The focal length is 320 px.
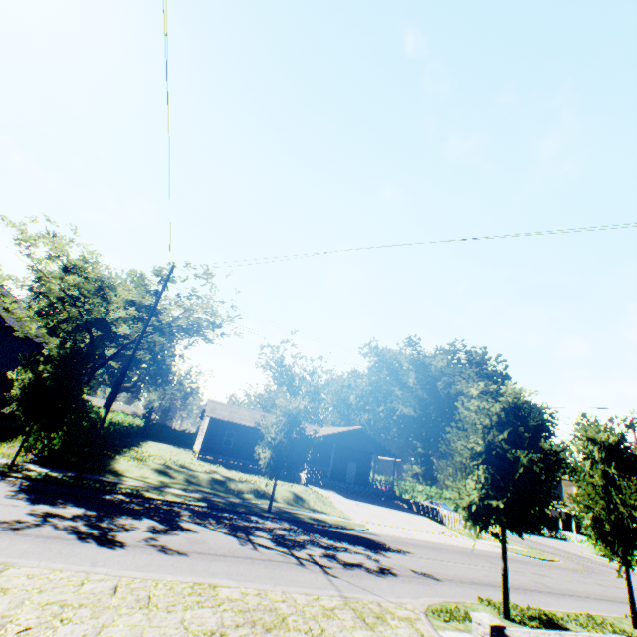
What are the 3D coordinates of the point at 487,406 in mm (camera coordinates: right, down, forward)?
(5620, 2934, 10609)

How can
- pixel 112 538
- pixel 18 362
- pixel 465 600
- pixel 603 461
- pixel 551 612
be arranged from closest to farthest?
pixel 112 538, pixel 465 600, pixel 551 612, pixel 603 461, pixel 18 362

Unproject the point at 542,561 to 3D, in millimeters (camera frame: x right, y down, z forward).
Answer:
(14975, 16236, 21250)

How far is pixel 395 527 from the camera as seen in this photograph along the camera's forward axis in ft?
73.5

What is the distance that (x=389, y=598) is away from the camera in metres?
9.02

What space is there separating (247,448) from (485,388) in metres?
28.9

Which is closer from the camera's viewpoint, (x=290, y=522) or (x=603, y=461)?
(x=603, y=461)

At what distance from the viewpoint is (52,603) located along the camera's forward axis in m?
5.39

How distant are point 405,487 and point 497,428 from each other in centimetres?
5693

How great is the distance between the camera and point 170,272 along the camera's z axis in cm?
1933

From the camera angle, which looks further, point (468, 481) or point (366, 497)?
point (366, 497)

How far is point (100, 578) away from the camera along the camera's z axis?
6617mm

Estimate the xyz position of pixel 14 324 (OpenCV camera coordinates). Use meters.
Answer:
(-25.40, 0.54, 26.61)

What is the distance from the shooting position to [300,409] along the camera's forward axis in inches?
737

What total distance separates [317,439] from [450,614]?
10.8 metres

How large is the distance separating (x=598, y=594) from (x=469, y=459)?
12996 mm

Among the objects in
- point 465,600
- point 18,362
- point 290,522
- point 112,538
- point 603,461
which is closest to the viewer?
point 112,538

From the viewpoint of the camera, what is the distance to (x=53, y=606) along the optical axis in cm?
532

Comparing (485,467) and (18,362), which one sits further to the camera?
(18,362)

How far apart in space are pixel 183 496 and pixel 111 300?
12948 mm

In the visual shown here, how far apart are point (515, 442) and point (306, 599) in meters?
7.86

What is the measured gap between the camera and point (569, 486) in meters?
46.5

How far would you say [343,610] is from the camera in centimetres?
758
